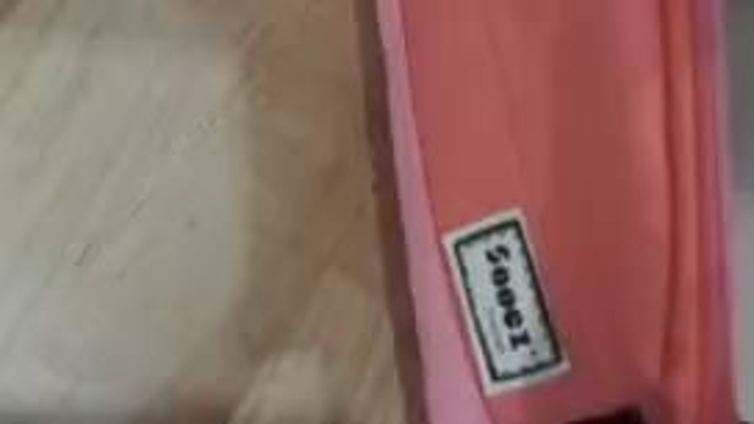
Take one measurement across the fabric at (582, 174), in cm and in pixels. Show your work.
Real size ≈ 6.7 cm
Edge pixels: (398, 178), (725, 172)
Size in the image = √((725 - 398)² + (178 - 172)²) = 327 px
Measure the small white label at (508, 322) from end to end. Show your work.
Real size ≈ 3.4 cm
Edge pixels: (478, 223), (528, 385)
Size in the image = √((528 - 478)² + (385 - 223)²) = 170 px
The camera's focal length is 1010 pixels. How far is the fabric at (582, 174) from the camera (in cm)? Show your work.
Depth = focal length · real size / size in the image = 1010 · 6.7 / 327 = 20.7 cm
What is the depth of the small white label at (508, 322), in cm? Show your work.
Depth = focal length · real size / size in the image = 1010 · 3.4 / 170 = 20.2 cm
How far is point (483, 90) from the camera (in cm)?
20.3
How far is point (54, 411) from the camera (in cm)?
22.1
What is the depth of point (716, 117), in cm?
18.5
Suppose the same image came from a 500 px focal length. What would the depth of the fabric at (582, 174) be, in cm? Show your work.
Depth = focal length · real size / size in the image = 500 · 6.7 / 327 = 10.2 cm
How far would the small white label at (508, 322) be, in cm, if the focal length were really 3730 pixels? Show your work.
Depth = focal length · real size / size in the image = 3730 · 3.4 / 170 = 74.6 cm
